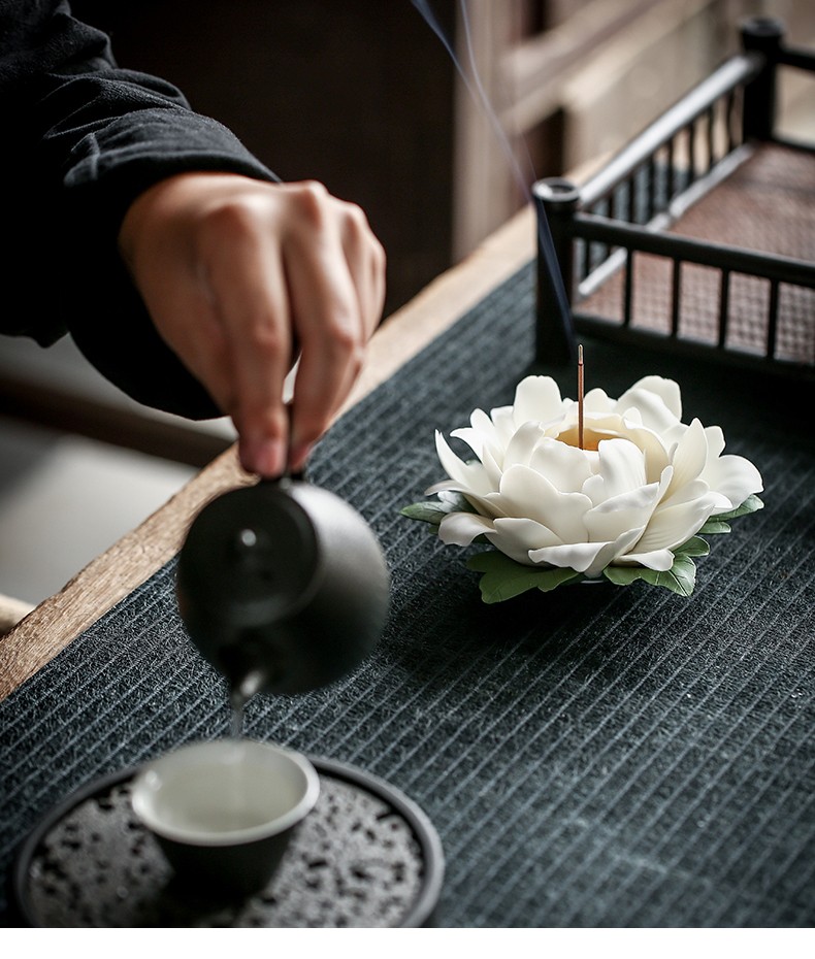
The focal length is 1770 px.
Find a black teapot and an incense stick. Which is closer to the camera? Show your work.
Black teapot: at (282, 588), depth ≈ 66.4 cm
Incense stick: at (580, 395), depth ≈ 85.7 cm
Compare the depths: 66.4 < 85.7
Closer to the camera: black teapot
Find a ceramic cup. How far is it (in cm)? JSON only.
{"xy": [225, 809], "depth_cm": 68.1}
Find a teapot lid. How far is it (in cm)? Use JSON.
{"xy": [250, 556], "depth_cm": 66.8}
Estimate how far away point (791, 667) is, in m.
0.815
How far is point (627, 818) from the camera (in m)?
0.733
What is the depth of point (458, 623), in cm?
85.1
